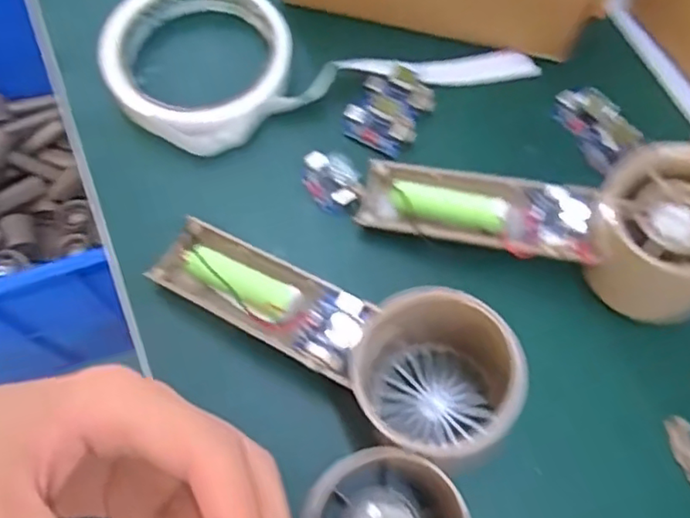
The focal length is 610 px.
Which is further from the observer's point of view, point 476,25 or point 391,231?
point 476,25

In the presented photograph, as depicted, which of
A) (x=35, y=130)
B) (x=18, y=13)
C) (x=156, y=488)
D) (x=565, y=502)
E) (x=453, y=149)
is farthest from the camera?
(x=35, y=130)

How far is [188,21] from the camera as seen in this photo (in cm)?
33.9

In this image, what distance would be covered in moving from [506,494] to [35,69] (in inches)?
38.75

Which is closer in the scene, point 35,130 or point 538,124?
point 538,124

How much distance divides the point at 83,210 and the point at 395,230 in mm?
839

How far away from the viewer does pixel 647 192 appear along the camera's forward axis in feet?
0.820

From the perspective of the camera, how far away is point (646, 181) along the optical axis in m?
0.251

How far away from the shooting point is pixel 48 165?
0.961m

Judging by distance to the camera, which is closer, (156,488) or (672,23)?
(156,488)

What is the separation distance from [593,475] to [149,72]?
289mm

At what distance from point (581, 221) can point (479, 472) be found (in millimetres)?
112

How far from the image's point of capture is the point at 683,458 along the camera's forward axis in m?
0.254

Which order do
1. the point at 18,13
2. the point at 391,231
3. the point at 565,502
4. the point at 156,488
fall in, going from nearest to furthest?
1. the point at 156,488
2. the point at 565,502
3. the point at 391,231
4. the point at 18,13

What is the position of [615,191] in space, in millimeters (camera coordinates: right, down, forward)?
(111, -28, 251)

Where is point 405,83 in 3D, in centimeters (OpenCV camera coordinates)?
(3.1, -9.0, 31.5)

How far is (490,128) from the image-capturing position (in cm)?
32.1

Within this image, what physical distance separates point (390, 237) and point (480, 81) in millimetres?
110

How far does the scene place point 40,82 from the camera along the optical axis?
98.8 centimetres

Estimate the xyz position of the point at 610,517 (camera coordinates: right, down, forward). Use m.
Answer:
(0.107, 0.104, 0.247)

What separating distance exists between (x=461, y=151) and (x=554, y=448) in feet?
0.490

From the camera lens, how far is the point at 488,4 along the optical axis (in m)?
0.318

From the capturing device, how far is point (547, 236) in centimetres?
26.2
